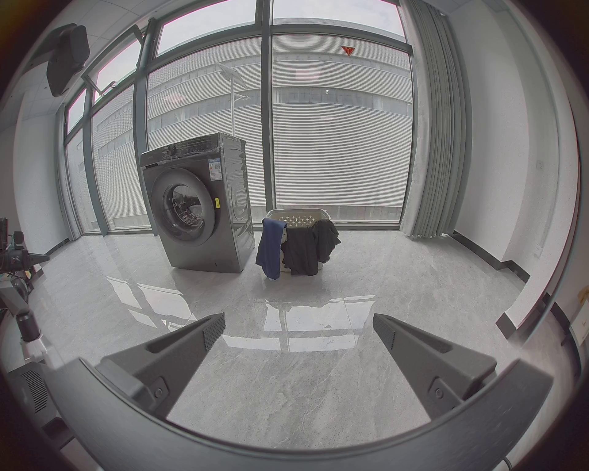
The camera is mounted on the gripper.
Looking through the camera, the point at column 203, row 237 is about 87.8 cm away.
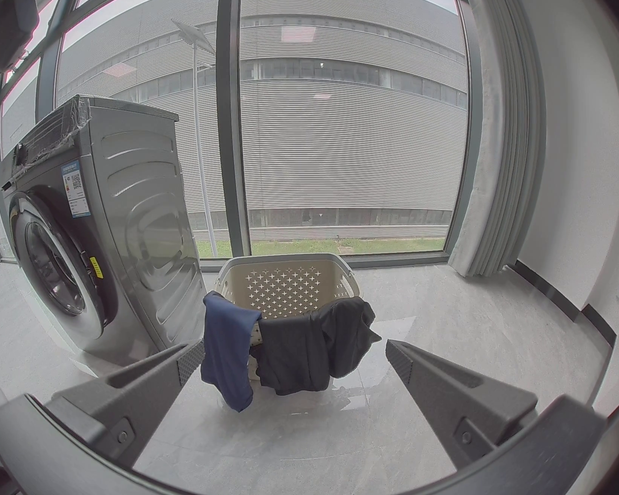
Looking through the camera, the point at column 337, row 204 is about 112.0 cm away.
